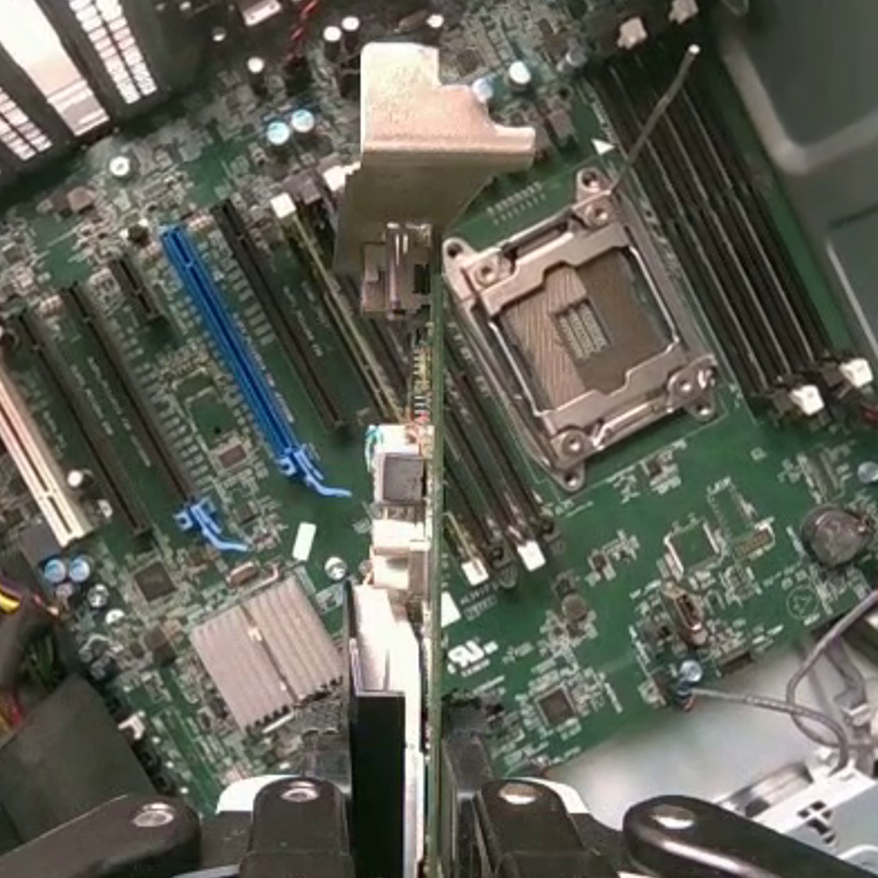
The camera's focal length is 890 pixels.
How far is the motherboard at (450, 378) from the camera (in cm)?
32.8
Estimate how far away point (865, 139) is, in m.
0.280
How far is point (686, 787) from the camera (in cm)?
35.3
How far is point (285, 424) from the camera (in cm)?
32.1
